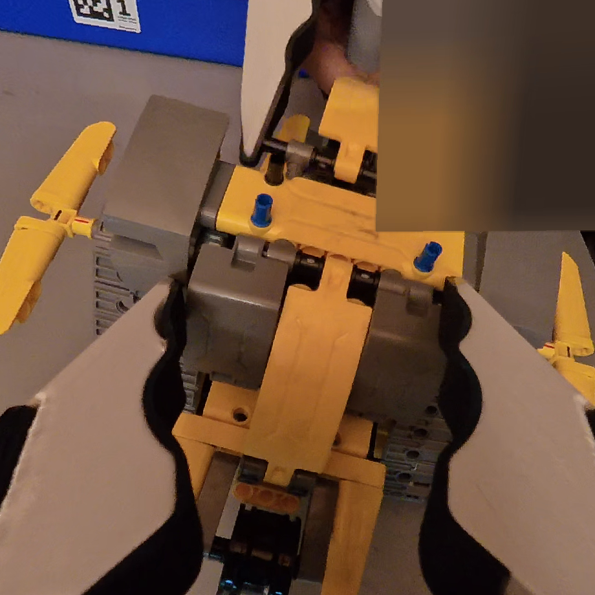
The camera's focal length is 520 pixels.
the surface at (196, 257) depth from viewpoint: 142 mm
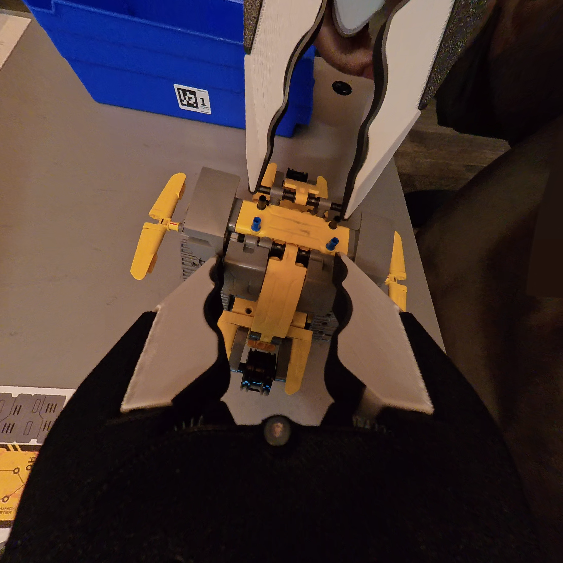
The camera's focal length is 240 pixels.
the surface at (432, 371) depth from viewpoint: 70 mm
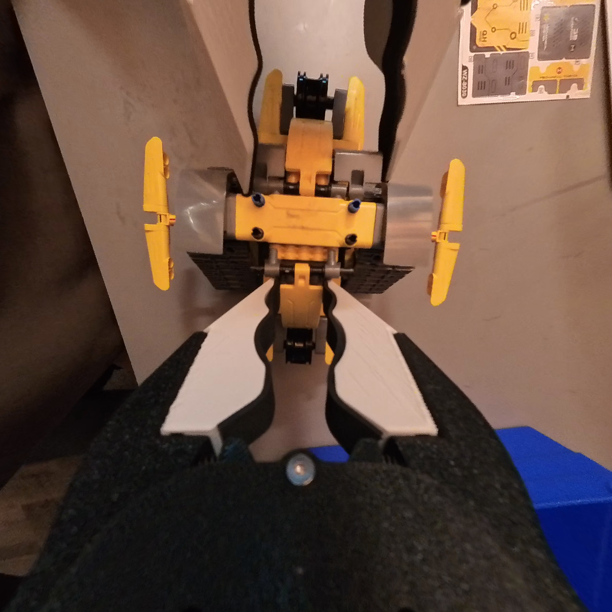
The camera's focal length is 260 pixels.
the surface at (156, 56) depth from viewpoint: 219 mm
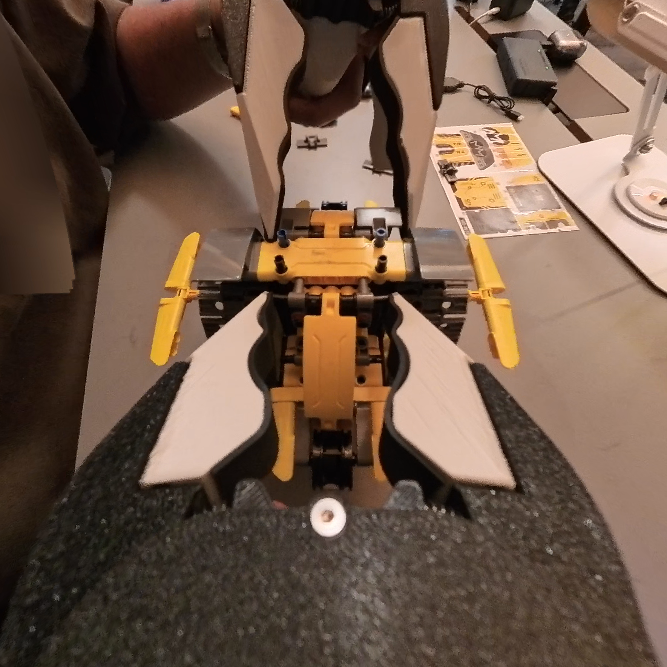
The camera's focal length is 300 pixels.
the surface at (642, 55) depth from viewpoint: 242 mm
